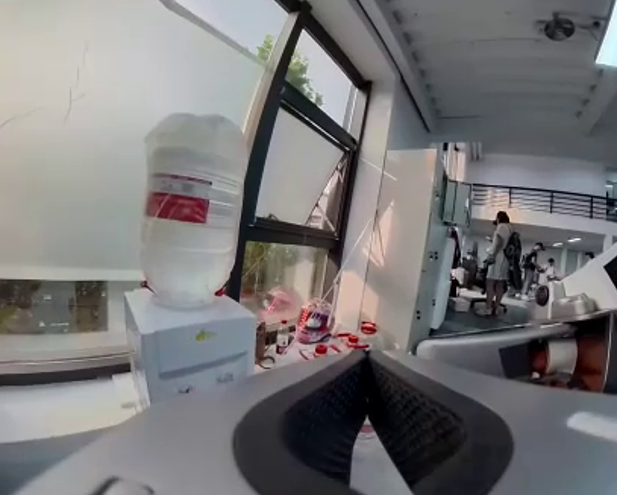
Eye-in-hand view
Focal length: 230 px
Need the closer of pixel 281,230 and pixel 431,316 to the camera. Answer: pixel 281,230
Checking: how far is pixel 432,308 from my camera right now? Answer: ~1.88 meters
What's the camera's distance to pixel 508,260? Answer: ~2.44 meters
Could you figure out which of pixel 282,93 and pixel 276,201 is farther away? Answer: pixel 276,201
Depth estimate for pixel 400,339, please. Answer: ~1.45 meters
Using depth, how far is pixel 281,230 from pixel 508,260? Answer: ~3.15 meters
